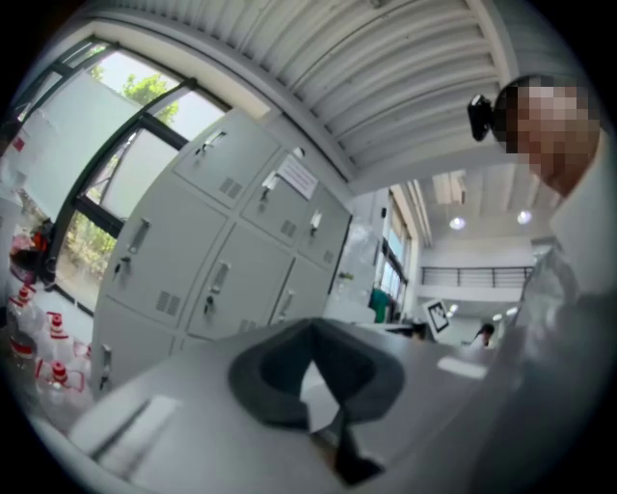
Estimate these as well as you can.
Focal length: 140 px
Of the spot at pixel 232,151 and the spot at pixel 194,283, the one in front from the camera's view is the spot at pixel 194,283.
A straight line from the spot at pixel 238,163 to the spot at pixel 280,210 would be 264mm long.
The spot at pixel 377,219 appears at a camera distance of 2340mm.
